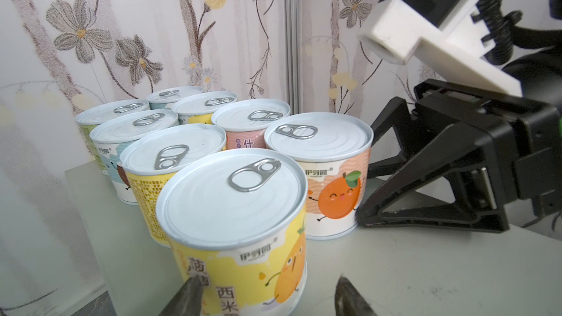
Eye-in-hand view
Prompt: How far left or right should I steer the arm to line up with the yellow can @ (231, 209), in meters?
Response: 0.015 m to the left, roughly.

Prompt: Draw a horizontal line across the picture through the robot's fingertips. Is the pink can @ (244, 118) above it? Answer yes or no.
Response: Yes.

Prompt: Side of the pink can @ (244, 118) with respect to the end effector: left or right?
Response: Left, that's it.

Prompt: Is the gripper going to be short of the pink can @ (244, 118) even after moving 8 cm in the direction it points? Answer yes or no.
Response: Yes

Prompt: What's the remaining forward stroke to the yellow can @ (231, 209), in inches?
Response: 0.8 in in the pointing direction.

